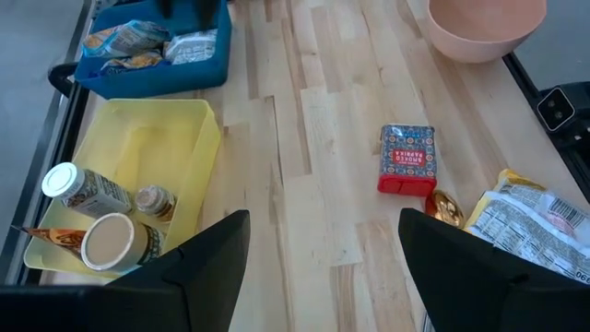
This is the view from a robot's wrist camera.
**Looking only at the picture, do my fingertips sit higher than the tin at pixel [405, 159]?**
no

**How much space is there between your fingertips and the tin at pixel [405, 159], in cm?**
28.4

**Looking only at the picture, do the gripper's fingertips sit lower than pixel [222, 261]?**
no

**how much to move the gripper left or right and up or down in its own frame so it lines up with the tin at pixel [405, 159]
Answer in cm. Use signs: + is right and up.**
(12.1, -5.8)

